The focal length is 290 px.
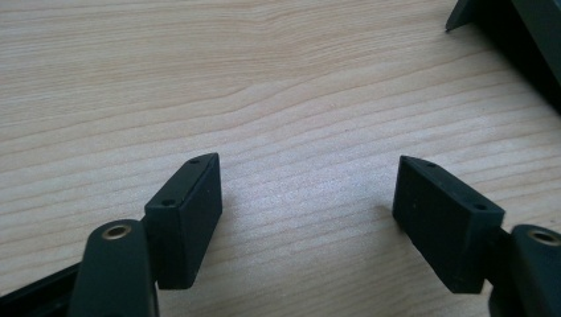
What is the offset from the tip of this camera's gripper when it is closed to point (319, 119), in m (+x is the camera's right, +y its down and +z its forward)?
(0.008, -0.026, 0.019)

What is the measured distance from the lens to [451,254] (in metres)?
0.069

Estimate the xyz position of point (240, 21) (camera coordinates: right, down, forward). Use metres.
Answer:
(-0.023, -0.079, 0.165)

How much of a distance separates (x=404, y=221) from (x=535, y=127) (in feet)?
0.294

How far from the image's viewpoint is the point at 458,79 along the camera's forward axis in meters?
0.145

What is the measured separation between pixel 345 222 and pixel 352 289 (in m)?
0.024

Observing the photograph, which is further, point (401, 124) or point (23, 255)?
point (401, 124)

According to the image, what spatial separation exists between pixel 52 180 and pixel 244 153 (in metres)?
0.079

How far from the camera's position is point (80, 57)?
15.0 cm

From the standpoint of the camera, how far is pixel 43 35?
0.520 feet

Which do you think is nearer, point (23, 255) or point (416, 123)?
point (23, 255)

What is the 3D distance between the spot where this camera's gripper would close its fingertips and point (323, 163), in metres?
0.014

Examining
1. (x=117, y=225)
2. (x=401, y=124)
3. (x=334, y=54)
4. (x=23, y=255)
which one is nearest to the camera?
(x=117, y=225)

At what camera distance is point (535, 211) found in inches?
4.43

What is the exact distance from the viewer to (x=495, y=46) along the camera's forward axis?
0.156 metres

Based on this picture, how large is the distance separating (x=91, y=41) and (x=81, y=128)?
2.31 inches

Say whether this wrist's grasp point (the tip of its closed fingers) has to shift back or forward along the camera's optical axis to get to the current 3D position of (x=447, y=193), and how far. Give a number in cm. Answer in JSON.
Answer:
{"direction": "back", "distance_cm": 4.3}

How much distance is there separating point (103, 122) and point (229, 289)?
0.310 ft

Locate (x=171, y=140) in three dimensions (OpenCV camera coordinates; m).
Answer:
(-0.048, -0.008, 0.127)

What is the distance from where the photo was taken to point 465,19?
6.27 inches

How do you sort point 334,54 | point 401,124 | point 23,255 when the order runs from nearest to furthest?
1. point 23,255
2. point 401,124
3. point 334,54

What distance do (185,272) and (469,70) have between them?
6.38 inches

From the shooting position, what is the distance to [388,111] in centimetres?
13.6

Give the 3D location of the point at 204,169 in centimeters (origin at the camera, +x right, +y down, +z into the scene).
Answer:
(-2.2, 0.3, 8.2)

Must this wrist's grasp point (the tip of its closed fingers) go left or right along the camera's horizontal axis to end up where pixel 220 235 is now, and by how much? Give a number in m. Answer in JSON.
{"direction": "left", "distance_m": 0.032}

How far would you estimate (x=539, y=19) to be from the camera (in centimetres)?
12.2

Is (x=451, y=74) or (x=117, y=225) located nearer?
(x=117, y=225)
